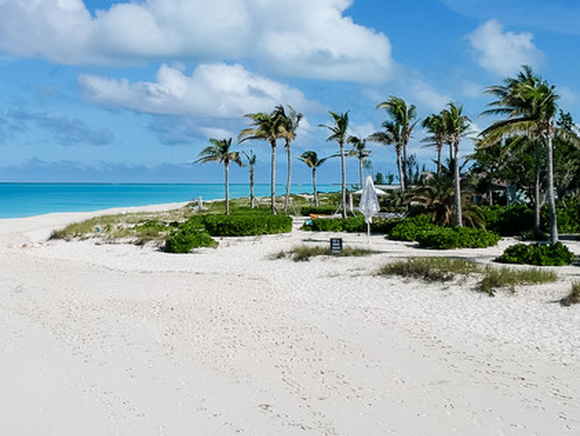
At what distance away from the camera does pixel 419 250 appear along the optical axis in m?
27.0

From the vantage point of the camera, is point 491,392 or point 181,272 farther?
point 181,272

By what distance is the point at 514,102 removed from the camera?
2886cm

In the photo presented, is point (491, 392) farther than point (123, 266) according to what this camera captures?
No

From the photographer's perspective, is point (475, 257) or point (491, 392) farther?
point (475, 257)

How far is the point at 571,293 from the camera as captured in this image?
15980 millimetres

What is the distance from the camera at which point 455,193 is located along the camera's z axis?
32396 millimetres

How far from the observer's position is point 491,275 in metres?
17.7

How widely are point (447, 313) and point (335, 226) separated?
21.0m

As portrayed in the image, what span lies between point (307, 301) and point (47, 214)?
63.6 meters

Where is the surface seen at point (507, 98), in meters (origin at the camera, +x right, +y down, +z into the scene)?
(8.65, -4.78, 29.72)

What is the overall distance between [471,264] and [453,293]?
3142 millimetres

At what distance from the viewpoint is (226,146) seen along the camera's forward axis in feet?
175

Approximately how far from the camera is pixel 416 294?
17.3 meters

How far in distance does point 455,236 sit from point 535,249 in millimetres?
4942

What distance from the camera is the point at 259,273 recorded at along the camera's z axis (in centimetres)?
2190

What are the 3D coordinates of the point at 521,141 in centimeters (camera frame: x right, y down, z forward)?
(1069, -354, 3450)

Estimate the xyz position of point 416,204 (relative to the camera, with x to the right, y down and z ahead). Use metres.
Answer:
(6.31, -0.63, 36.59)

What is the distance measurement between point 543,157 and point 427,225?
25.1 feet

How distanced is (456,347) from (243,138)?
3740 cm

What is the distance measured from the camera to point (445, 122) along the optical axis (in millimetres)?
35890
